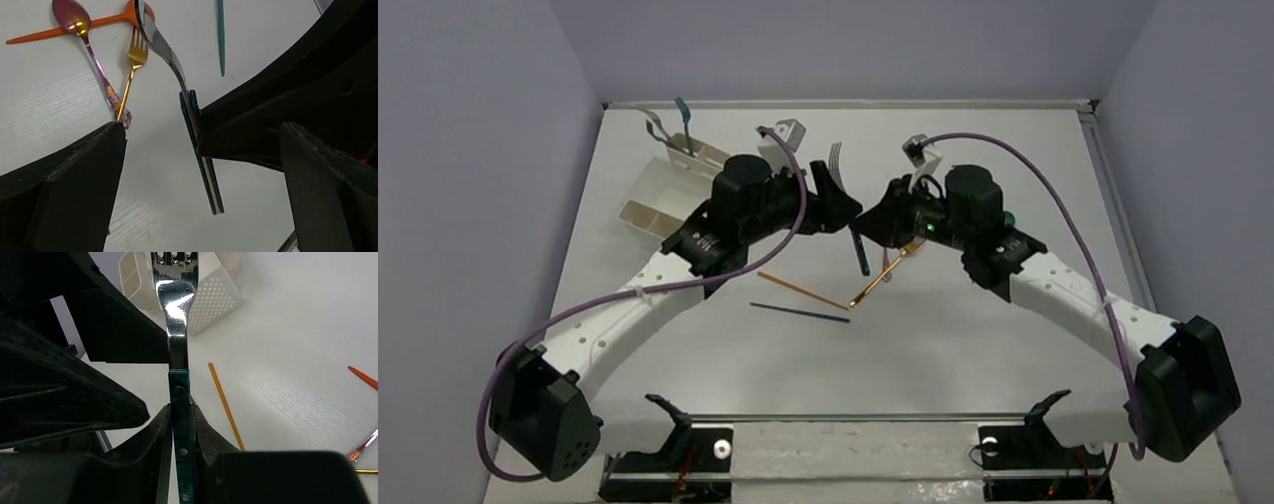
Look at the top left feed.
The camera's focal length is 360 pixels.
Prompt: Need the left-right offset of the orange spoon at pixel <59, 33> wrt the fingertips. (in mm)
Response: Roughly 158 mm left for the orange spoon at pixel <59, 33>.

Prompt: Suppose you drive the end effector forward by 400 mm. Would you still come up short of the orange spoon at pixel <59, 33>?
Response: No

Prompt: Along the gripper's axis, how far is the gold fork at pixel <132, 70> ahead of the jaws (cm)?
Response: Approx. 19.4 cm.

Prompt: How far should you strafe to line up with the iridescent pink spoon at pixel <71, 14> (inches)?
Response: Around 5.7 in left.

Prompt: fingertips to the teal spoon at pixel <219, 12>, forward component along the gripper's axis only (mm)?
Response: Something like 340 mm.

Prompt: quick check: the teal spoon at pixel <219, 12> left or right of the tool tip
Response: Right!

